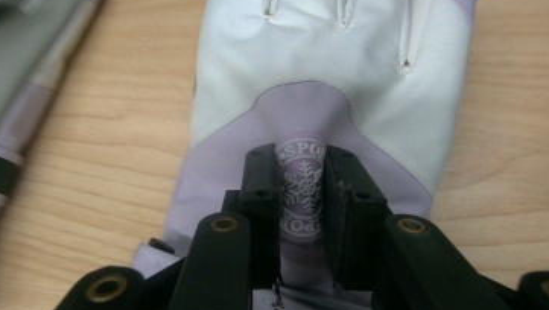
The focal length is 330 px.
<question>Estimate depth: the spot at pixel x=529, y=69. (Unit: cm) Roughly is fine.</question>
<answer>around 16 centimeters</answer>
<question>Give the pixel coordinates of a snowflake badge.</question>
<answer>x=301, y=183</answer>
